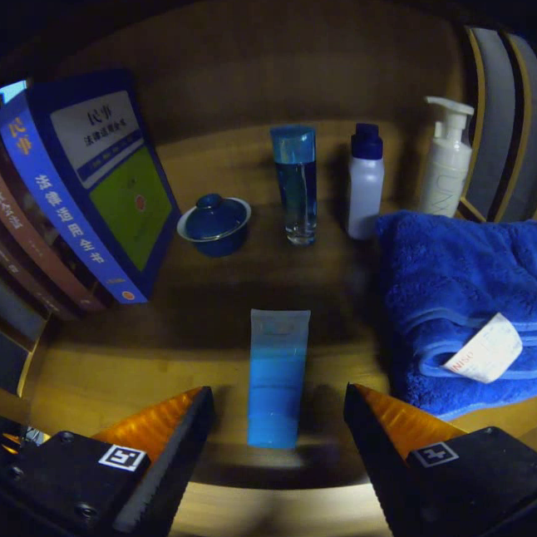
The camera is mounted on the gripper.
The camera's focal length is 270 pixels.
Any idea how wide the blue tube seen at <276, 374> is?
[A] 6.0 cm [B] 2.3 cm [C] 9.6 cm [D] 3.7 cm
D
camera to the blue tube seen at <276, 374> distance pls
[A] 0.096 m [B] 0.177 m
B
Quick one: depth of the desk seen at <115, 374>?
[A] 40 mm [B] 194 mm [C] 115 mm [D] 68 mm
B
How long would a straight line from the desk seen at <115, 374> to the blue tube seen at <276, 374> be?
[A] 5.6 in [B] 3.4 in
A
